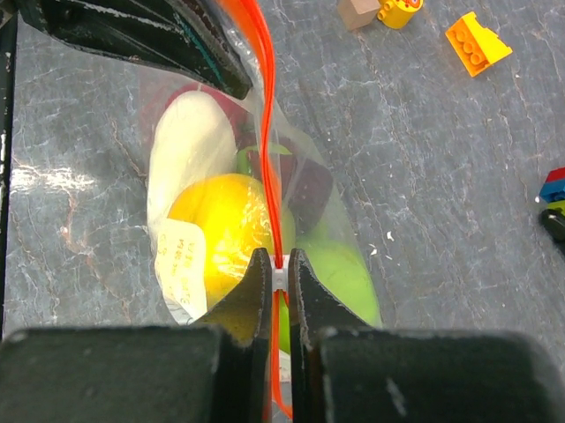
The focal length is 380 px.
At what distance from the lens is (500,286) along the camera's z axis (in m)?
0.42

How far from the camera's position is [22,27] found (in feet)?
1.13

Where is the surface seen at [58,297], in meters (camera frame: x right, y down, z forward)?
(-0.187, 0.072, 0.318)

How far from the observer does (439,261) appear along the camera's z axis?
40.6 cm

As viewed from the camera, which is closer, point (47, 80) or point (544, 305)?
point (47, 80)

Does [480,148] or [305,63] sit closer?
[305,63]

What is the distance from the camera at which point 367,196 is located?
1.305 feet

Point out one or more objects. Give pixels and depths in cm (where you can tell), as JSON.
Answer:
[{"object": "white radish", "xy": [192, 145]}, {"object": "yellow fruit", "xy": [223, 225], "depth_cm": 17.1}, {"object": "zipper", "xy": [267, 132]}, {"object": "green fruit", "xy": [342, 278]}]

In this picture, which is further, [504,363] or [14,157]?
[14,157]

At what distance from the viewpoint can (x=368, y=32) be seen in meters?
0.43

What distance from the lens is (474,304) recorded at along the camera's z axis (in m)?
0.41

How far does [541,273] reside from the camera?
1.425 ft

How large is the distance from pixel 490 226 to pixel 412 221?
9.9cm

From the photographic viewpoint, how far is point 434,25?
45.4 centimetres

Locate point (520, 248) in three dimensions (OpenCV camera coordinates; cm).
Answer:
(27.4, 4.3, 43.3)

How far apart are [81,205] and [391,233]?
0.977 ft

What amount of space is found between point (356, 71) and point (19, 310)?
15.44 inches

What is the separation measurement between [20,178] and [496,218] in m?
0.48
